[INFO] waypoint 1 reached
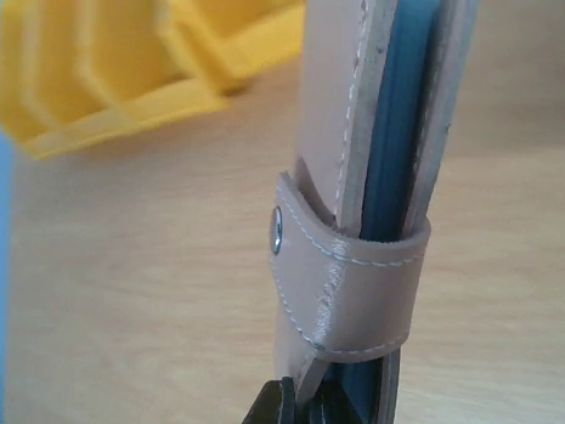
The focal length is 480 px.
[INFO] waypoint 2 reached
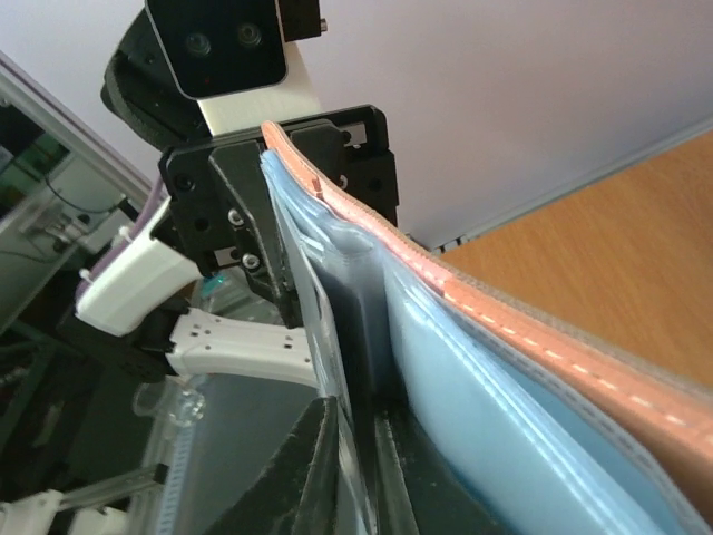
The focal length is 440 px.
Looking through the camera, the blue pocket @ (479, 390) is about 6.8 cm away.
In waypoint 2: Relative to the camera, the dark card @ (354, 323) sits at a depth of 9.1 cm.
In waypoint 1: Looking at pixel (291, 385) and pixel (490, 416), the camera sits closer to pixel (291, 385).
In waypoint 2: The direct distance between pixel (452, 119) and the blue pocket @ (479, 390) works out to 61.0 cm.
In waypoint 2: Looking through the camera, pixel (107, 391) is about 272.9 cm away.
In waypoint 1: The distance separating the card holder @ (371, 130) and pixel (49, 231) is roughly 63.6 cm.
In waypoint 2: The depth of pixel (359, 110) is 19.4 cm.
